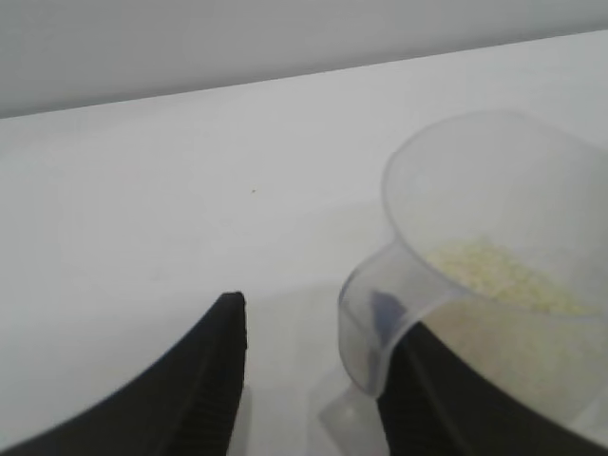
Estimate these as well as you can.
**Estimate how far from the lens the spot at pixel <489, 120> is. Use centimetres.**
Around 27.3 centimeters.

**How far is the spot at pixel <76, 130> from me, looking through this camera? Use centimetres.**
The spot at pixel <76, 130> sits about 29.8 centimeters away.

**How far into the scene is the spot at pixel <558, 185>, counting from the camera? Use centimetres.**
22.9 centimeters from the camera.

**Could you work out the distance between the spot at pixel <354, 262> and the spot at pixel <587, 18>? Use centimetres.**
About 28.2 centimeters, straight-line.

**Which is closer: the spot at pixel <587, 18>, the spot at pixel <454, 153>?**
The spot at pixel <454, 153> is the nearer one.

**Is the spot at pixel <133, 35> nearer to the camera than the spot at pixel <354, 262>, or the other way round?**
the spot at pixel <354, 262>

